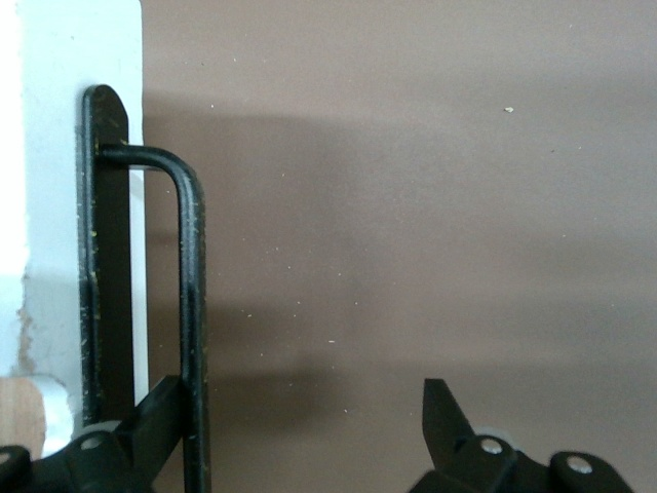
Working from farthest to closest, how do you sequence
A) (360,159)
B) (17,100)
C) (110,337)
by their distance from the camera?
(360,159) > (110,337) > (17,100)

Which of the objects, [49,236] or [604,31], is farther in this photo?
[604,31]

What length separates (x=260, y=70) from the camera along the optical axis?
285 mm

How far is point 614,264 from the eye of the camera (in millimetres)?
295

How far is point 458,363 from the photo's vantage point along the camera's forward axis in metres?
0.293

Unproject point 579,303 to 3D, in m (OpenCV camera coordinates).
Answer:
(0.185, 0.039, 0.294)

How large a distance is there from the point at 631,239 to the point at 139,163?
1.088 feet

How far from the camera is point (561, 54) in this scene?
29.1 cm

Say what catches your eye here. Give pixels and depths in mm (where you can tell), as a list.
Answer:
- handle bar [192, 298]
- white panel [63, 184]: 129 mm

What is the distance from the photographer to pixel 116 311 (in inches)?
5.55

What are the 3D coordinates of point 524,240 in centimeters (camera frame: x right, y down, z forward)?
(14.2, -0.7, 29.3)

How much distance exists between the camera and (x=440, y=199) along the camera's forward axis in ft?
0.953

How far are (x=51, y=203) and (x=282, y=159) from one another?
17.7 cm

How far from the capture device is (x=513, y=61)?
29.0cm

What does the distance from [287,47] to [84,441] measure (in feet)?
0.885

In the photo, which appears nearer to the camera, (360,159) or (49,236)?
(49,236)

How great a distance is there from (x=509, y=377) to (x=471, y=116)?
195 millimetres

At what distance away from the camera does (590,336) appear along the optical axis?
29.5 centimetres
